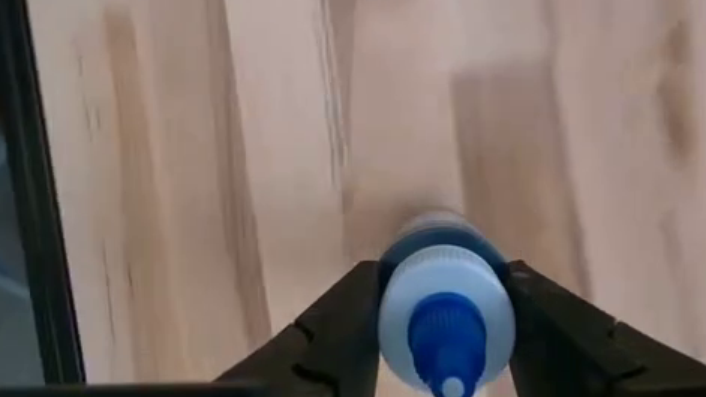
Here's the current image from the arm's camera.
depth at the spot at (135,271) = 22.1 centimeters
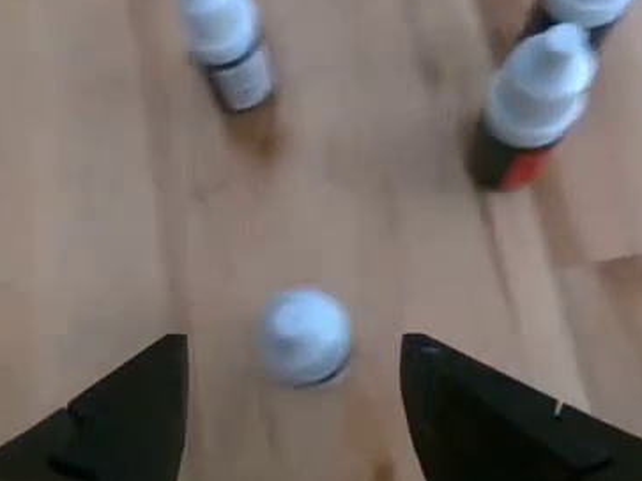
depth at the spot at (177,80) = 16.5 centimeters
